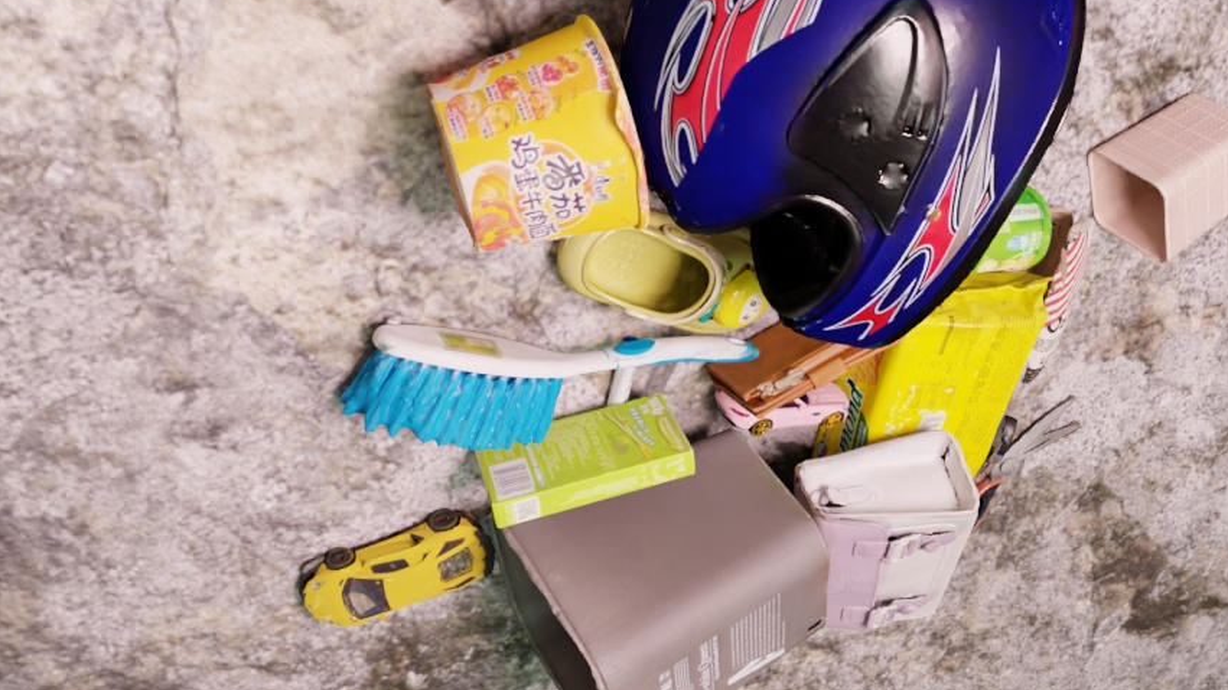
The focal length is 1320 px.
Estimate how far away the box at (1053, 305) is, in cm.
117.7
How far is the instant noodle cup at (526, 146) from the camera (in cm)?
83.0
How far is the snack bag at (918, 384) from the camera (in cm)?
115.6
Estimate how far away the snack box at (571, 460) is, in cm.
101.6
